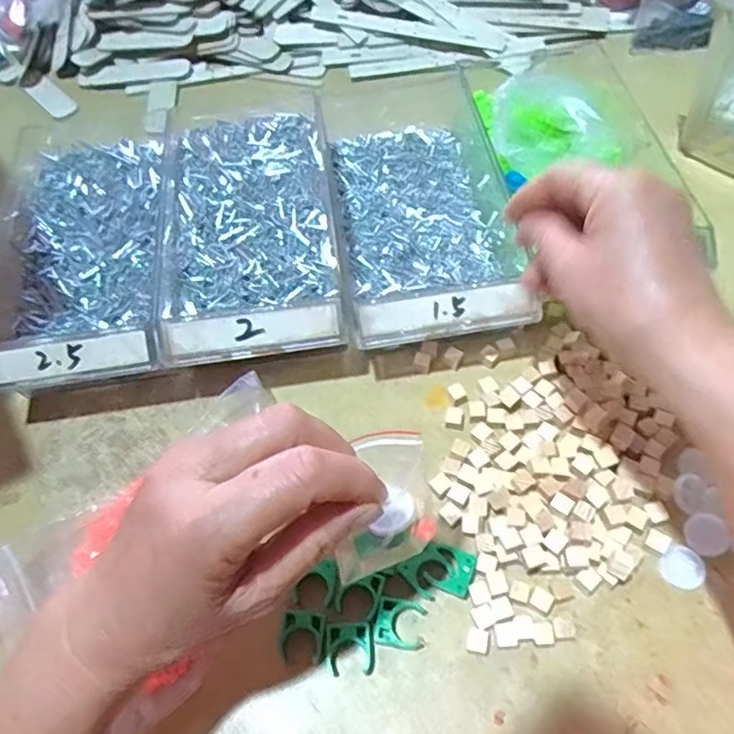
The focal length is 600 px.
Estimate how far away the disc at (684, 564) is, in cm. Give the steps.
Edge pixels: (658, 568), (705, 568)
Actual size ≈ 2.7 cm
Apparent size = 705 − 658 = 47 px
Distance from the camera = focal length × actual size / apparent size = 600 × 2.7 / 47 = 34.5 cm
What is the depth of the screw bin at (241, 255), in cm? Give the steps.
Edge pixels: (256, 114), (255, 357)
Actual size ≈ 18.6 cm
Apparent size = √((256 − 255)² + (357 − 114)²) = 243 px
Distance from the camera = focal length × actual size / apparent size = 600 × 18.6 / 243 = 45.9 cm
